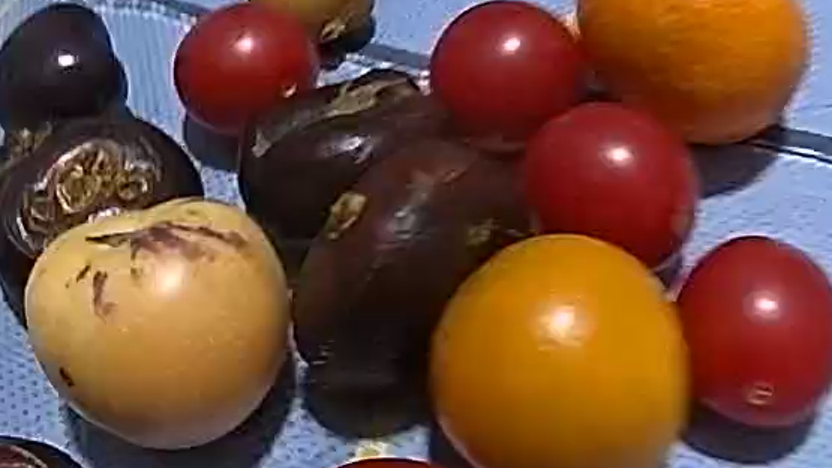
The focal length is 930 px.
### To slide the tan round fruit at x=153, y=312 toward the centre of the photo, which side of it should I push, right or left?
left

### If you were moving the tan round fruit at x=153, y=312 instead, would you move it right or left, as the camera sees it, to put it dead centre?
right

